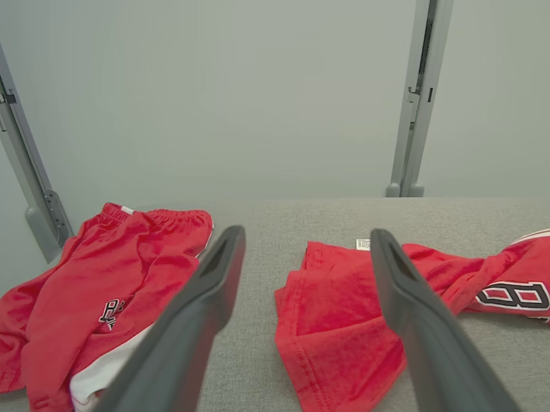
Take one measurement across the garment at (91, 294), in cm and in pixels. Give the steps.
Real span ≈ 24.4 cm
Opposite edges: (1, 393), (169, 210)
Span in pixels = sqrt((169 - 1)^2 + (393 - 210)^2) = 248 px
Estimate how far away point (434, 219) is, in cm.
45.5
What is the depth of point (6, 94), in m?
0.732
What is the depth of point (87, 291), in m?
0.294
